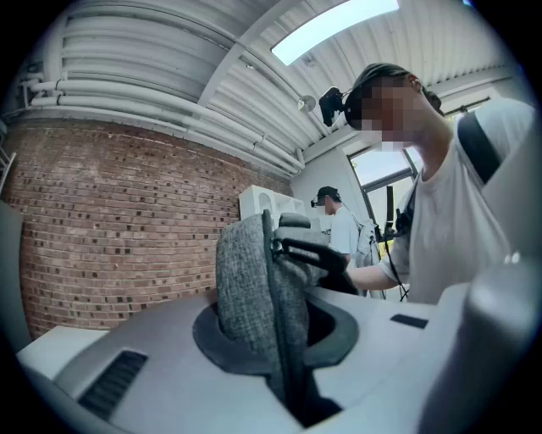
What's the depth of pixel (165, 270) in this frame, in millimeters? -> 785 mm
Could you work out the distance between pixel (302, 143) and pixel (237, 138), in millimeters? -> 1278 mm
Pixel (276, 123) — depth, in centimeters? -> 161 cm
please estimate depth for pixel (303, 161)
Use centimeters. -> 213 cm
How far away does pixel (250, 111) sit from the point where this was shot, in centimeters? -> 137 cm
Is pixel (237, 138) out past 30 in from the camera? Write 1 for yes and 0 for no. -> 1
